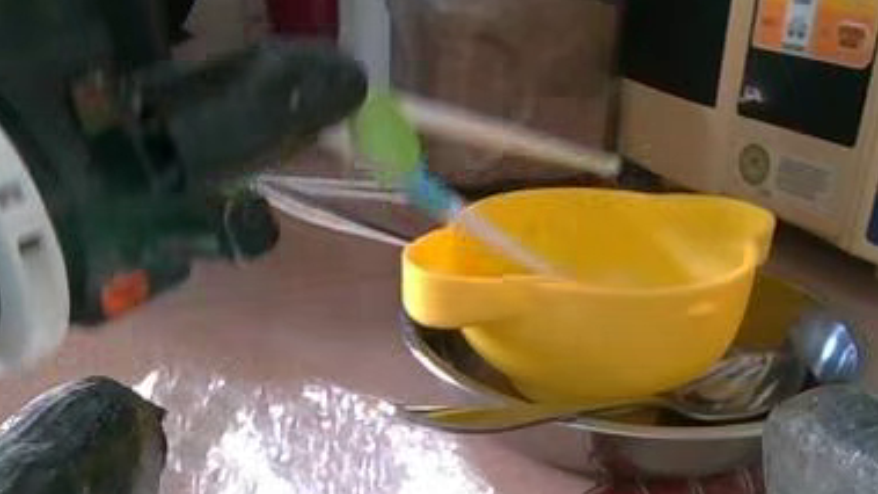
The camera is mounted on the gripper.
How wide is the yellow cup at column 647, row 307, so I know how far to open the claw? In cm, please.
10.8
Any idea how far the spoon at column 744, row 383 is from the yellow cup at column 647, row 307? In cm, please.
5.1
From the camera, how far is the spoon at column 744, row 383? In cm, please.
30.0
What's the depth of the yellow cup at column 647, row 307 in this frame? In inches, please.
10.8
